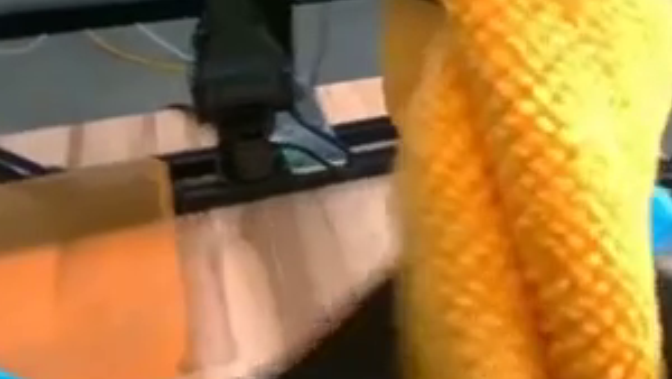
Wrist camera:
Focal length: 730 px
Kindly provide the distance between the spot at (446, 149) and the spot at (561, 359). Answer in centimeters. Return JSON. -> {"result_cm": 2.3}
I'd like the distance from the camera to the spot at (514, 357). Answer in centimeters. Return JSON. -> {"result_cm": 6.7}
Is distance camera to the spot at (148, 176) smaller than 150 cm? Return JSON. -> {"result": true}
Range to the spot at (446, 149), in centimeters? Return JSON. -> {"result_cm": 7.1}
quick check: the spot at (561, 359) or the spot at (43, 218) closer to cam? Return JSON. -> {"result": "spot at (561, 359)"}
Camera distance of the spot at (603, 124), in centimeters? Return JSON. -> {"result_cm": 6.7}
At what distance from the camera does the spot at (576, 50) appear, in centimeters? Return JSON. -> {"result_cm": 6.7}
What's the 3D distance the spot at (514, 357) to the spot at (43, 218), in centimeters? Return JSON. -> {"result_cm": 64.0}
